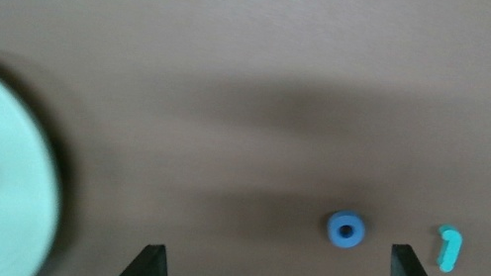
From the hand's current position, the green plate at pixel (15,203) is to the left.
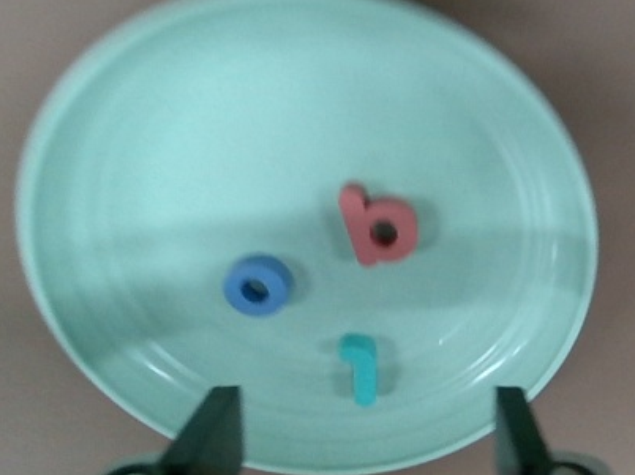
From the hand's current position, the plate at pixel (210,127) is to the left.
